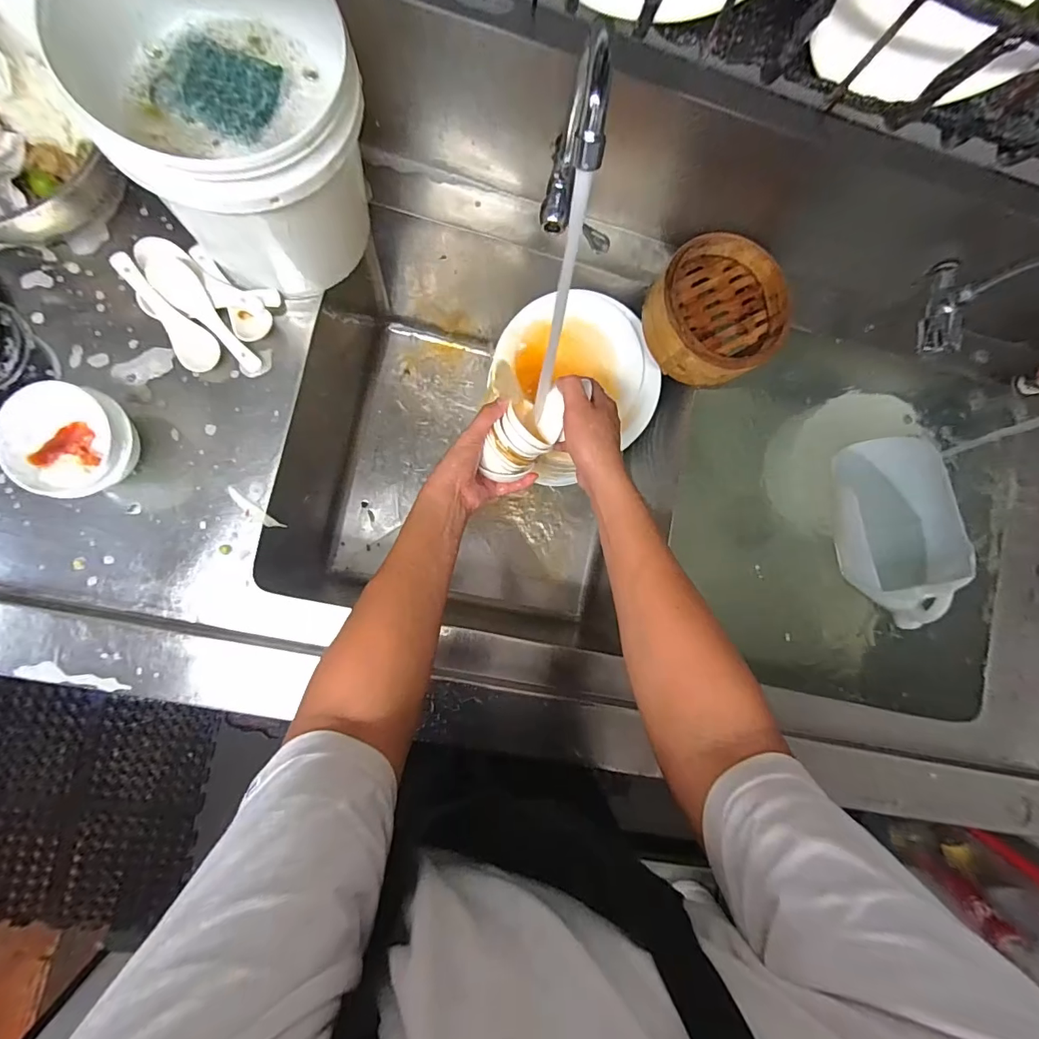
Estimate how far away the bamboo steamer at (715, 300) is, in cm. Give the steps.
Opposite edges: (715, 232), (715, 387)
Physical span across the view ≈ 19.3 cm
Span in the image = 387 − 232 = 155 px
Focal length ≈ 470 px
Distance from the camera = focal length × physical span ÷ span in the image = 470 × 19.3 ÷ 155 = 58.5 cm
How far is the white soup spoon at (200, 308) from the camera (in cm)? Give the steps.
Opposite edges: (145, 238), (249, 377)
Physical span across the view ≈ 19.3 cm
Span in the image = √((249 − 145)² + (377 − 238)²) = 174 px
Distance from the camera = focal length × physical span ÷ span in the image = 470 × 19.3 ÷ 174 = 52.1 cm
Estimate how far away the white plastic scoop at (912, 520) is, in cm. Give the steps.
Opposite edges: (904, 436), (904, 629)
Physical span across the view ≈ 24.8 cm
Span in the image = 629 − 436 = 193 px
Distance from the camera = focal length × physical span ÷ span in the image = 470 × 24.8 ÷ 193 = 60.4 cm
